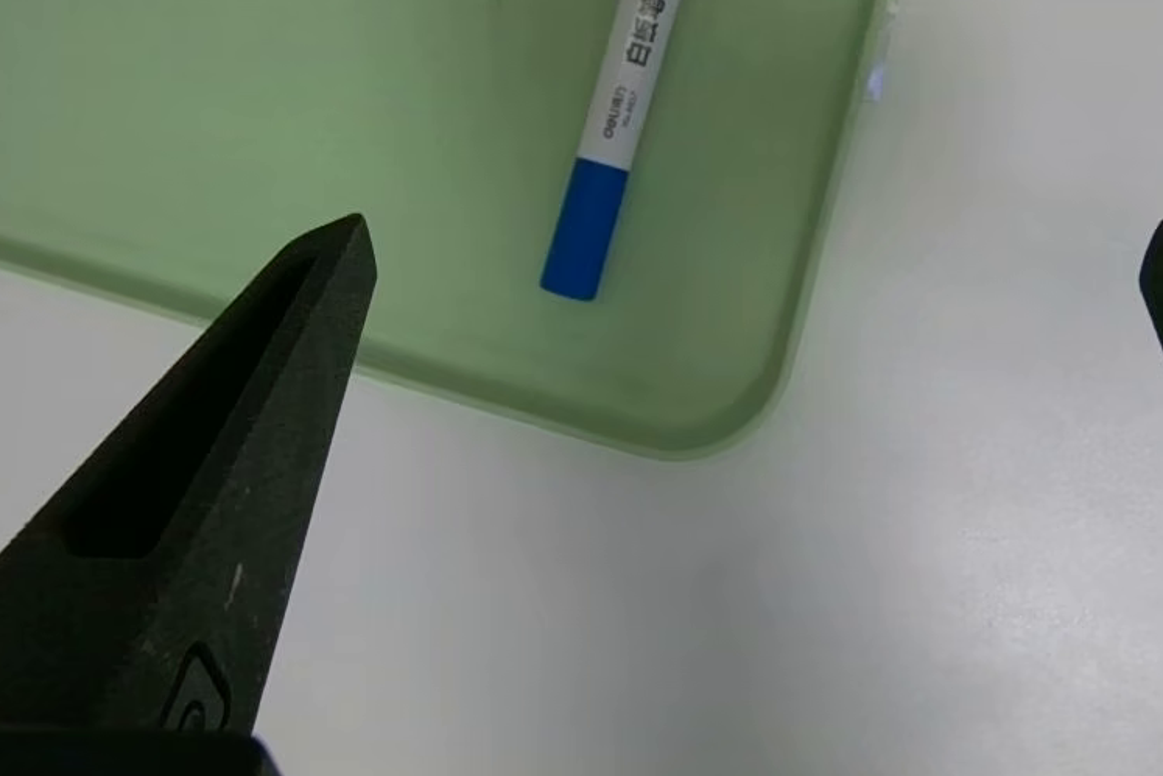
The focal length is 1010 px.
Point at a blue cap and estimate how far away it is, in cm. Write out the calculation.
Location: (572, 273)
Opposite edges: (566, 297), (604, 163)
Apparent span = √((604 − 566)² + (297 − 163)²) = 139 px
True span ≈ 3.8 cm
Distance from the camera = focal length × true span ÷ apparent span = 1010 × 3.8 ÷ 139 = 27.6 cm
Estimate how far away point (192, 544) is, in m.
0.07
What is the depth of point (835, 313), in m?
0.28
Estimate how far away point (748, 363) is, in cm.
28.6
